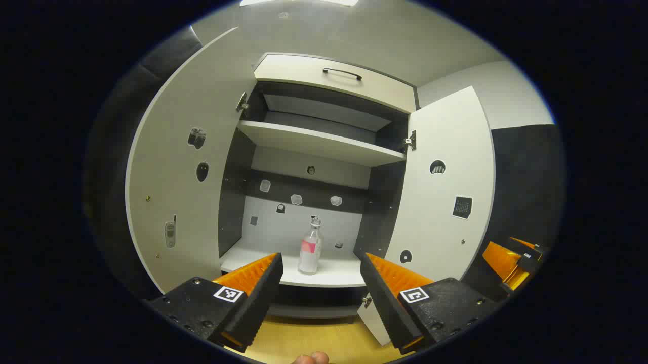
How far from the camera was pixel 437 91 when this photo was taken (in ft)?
4.115

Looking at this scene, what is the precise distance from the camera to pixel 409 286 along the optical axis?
7.5cm

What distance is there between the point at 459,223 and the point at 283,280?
44.0 centimetres

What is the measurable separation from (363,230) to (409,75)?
1.830 metres

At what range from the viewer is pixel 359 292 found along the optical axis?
1.435 ft

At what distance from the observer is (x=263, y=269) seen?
111mm

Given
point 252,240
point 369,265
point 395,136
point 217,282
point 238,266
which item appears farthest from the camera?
point 252,240

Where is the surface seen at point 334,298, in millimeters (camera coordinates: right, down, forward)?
(42, 500, 483)

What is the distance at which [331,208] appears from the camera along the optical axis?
2.130ft

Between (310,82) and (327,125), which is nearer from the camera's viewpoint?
(310,82)

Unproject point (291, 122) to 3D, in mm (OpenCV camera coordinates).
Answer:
(-135, -305, 636)

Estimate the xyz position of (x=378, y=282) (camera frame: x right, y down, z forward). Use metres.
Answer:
(0.039, 0.078, 0.089)

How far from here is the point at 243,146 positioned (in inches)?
18.39

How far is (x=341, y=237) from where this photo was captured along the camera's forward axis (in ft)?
2.141

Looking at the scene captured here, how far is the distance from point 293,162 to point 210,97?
453 mm

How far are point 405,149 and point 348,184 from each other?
0.289 metres

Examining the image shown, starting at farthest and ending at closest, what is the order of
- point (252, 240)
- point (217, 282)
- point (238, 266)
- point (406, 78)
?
1. point (406, 78)
2. point (252, 240)
3. point (238, 266)
4. point (217, 282)

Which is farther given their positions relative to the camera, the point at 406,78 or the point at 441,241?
the point at 406,78

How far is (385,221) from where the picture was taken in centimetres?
47.0

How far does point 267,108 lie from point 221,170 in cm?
40.5

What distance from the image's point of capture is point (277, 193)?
623 mm

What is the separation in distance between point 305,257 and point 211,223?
0.274 m

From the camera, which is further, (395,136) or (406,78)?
(406,78)
